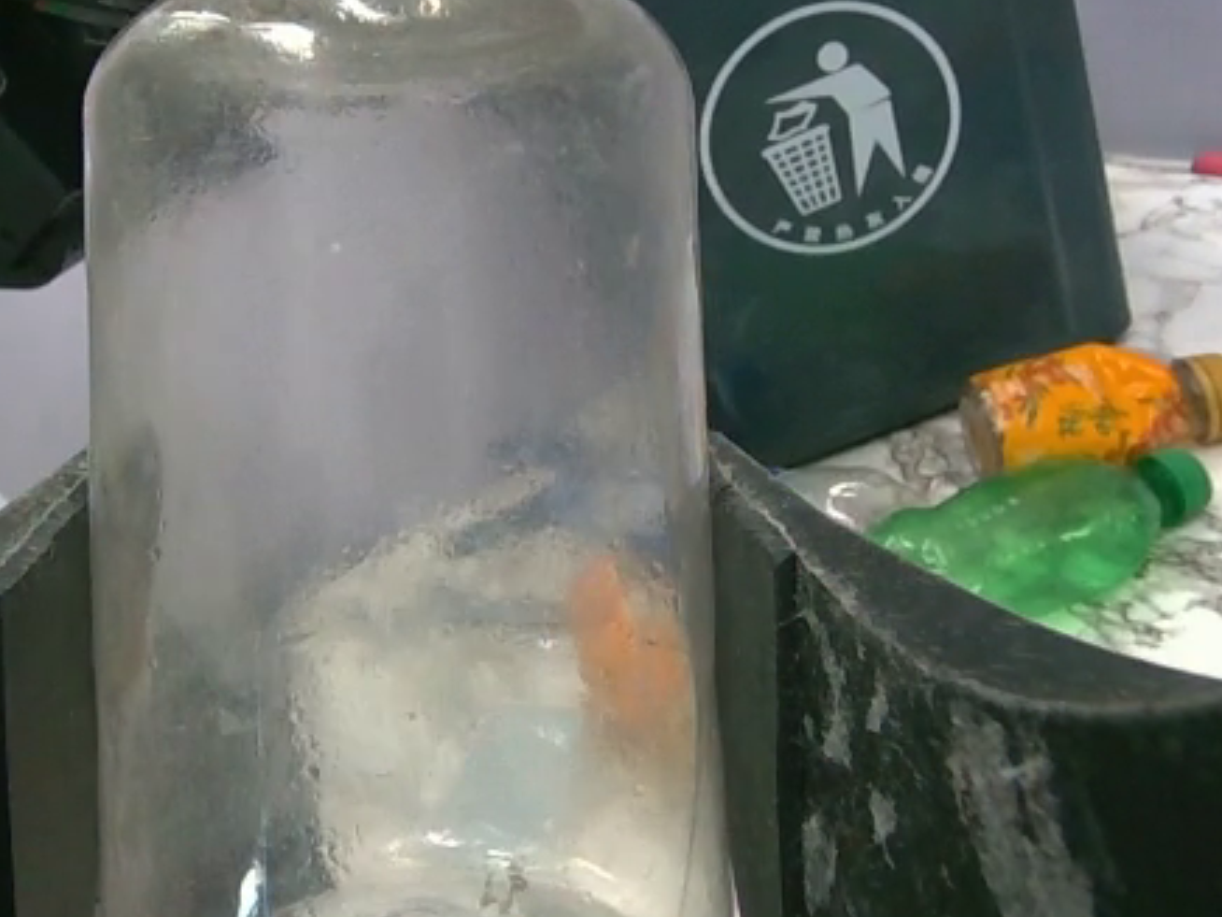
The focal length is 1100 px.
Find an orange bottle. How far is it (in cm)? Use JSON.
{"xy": [1111, 405], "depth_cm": 50.4}
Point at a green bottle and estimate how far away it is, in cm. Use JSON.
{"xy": [1041, 539], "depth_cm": 44.2}
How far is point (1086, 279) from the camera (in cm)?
59.3
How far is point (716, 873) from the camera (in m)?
0.106
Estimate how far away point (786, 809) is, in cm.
10.4
